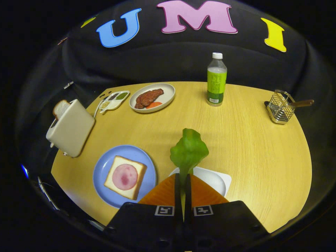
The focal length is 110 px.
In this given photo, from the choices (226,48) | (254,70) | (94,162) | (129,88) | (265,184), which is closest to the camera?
(265,184)

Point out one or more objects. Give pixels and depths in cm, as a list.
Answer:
- bread (125, 177): 23.4 cm
- white tray (218, 180): 20.1 cm

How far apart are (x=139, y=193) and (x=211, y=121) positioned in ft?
0.997

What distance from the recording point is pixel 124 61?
1.847 ft

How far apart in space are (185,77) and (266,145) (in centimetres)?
53.9

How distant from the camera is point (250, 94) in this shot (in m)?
0.402

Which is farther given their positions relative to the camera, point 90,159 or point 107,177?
point 90,159

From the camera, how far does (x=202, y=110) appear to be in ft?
1.235

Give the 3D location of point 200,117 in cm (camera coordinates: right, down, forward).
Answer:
(10.4, -3.1, 35.5)

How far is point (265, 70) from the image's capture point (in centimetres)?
36.9

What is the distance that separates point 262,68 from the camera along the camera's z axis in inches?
14.79

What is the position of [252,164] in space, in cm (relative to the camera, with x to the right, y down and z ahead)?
(20.2, 10.7, 20.6)

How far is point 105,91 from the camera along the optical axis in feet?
2.442

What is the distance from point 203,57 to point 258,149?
523mm

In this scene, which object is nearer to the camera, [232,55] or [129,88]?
[232,55]

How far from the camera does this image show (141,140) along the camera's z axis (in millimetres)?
342

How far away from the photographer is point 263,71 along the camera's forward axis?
385 millimetres

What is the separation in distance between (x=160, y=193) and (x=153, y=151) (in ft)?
0.702
